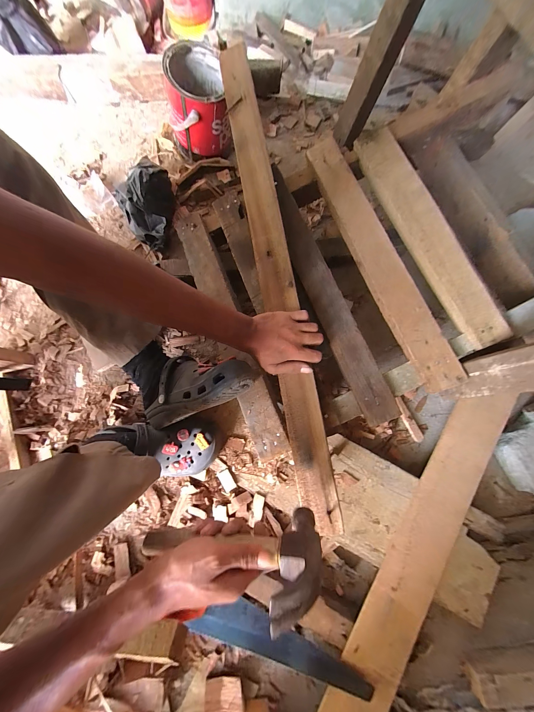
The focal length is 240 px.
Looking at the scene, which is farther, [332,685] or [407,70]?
[407,70]

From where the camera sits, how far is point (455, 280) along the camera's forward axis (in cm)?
39.0

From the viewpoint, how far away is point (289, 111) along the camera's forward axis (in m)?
0.715

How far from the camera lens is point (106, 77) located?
669 mm

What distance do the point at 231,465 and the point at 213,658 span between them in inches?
13.79

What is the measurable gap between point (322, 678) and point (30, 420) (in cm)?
76.2

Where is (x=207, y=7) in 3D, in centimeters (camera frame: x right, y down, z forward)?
(-18.4, -108.1, 73.5)

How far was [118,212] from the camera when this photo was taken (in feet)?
2.101

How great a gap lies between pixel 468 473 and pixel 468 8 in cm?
128.8

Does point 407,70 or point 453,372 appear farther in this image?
point 407,70

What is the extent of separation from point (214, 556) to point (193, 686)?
0.455m

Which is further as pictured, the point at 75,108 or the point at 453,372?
the point at 75,108

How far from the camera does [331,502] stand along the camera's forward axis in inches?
14.25

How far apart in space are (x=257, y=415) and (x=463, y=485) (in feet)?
1.439

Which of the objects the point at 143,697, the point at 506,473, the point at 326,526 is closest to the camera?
the point at 326,526

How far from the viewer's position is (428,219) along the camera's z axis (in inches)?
16.18

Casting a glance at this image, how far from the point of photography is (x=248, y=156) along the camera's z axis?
1.453 feet

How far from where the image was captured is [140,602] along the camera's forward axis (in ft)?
0.755

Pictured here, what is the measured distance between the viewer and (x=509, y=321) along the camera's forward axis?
15.07 inches

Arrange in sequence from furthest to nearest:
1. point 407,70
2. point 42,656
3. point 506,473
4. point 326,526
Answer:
point 407,70 → point 506,473 → point 326,526 → point 42,656

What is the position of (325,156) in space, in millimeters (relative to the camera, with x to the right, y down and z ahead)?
(116, -393, 467)

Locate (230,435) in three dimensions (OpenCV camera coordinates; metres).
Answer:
(-0.077, 0.168, 0.505)

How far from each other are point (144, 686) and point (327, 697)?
1.060 ft
